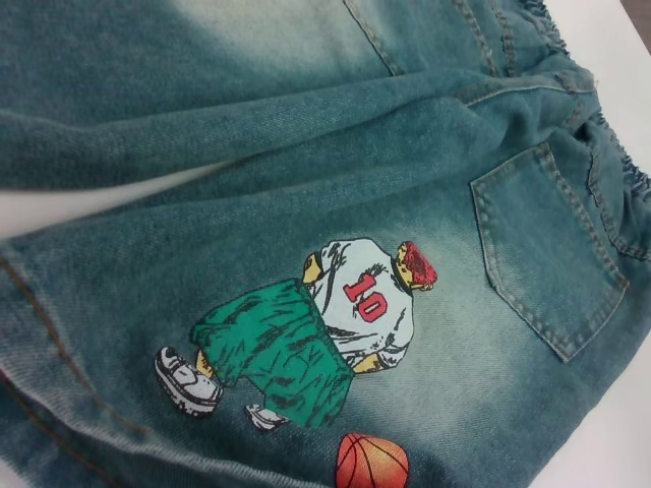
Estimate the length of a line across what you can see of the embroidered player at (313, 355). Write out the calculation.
Physical size ≈ 5.3 cm
Endpoints: (274, 285), (342, 405)
Apparent size = √((342 − 274)² + (405 − 285)²) = 138 px
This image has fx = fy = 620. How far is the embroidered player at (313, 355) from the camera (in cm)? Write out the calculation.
Depth = focal length × physical size ÷ apparent size = 620 × 5.3 ÷ 138 = 23.8 cm
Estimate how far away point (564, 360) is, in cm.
34.3
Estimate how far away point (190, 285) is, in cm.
21.4
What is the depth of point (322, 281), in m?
0.26
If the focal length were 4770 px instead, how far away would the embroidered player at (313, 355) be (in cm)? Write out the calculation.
Depth = focal length × physical size ÷ apparent size = 4770 × 5.3 ÷ 138 = 183.2 cm
